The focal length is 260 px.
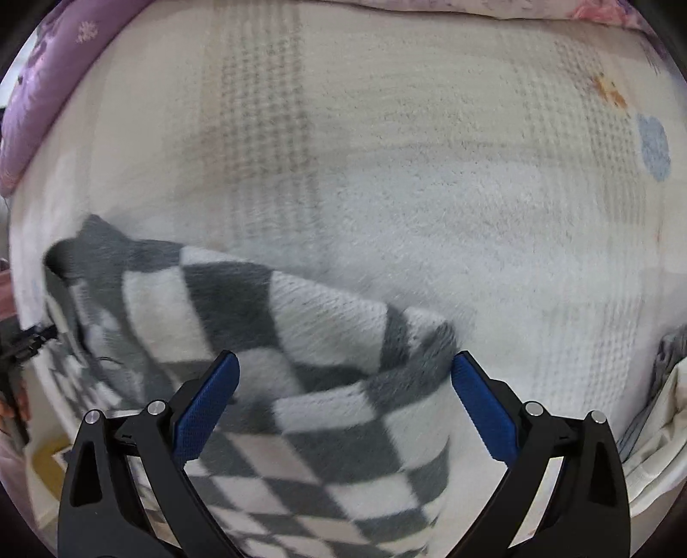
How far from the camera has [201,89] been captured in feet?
0.454

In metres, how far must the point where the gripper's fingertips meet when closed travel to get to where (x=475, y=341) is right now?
0.072

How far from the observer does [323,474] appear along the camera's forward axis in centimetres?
12.8

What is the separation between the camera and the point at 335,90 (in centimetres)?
12.2

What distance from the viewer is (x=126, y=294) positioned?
0.422 feet

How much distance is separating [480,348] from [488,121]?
0.413 ft

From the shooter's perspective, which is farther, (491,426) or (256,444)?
(256,444)

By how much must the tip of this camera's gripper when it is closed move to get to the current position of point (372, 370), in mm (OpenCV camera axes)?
(13, 6, -8)

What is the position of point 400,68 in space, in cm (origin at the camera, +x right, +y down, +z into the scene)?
(3.2, -11.9, 11.3)

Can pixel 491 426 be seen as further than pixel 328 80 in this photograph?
No

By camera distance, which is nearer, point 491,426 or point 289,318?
point 491,426

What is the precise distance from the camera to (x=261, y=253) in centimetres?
14.5

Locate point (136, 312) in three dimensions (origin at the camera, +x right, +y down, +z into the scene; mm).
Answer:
(-130, 20, 130)

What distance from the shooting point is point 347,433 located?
120mm

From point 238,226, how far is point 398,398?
0.413 ft

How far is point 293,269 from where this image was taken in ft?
0.464

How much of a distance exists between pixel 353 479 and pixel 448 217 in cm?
15.7

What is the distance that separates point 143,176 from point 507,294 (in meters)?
0.265

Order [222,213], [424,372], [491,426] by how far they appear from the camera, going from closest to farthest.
[491,426]
[424,372]
[222,213]

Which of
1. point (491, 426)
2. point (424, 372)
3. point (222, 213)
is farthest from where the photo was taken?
point (222, 213)

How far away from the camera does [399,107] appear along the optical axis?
119mm

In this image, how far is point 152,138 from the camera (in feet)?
0.500

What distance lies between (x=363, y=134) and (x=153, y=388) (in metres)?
0.222

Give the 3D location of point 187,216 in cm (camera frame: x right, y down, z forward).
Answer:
(-10.3, -4.2, 15.1)

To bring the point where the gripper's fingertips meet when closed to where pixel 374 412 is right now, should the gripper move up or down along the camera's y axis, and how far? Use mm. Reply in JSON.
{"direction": "down", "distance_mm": 26}

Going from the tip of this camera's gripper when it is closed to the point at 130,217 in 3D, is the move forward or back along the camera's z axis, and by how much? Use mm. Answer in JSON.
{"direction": "forward", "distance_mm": 33}

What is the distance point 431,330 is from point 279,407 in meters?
0.085
